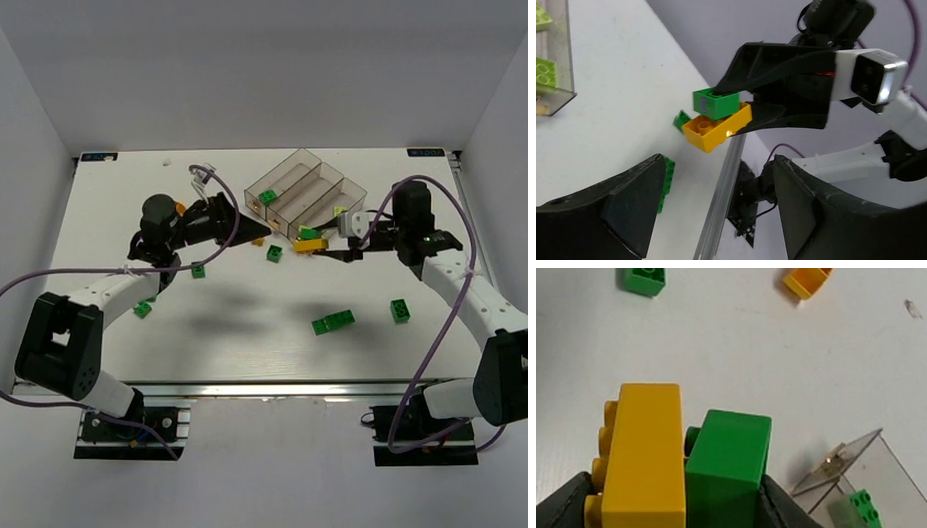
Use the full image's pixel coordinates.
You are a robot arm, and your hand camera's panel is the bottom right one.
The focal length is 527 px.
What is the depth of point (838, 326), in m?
0.58
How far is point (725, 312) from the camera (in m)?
0.50
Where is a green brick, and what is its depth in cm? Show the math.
Pixel: (726, 474)
Opposite edges: (687, 482), (755, 493)
Size in the image = sqrt((755 - 687)^2 + (493 - 482)^2) = 69 px
Physical size: about 1.7 cm
Depth = focal length * physical size / size in the image = 527 * 1.7 / 69 = 13.0 cm
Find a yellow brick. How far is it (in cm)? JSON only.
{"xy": [643, 501], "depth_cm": 11.7}
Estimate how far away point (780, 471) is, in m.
0.46
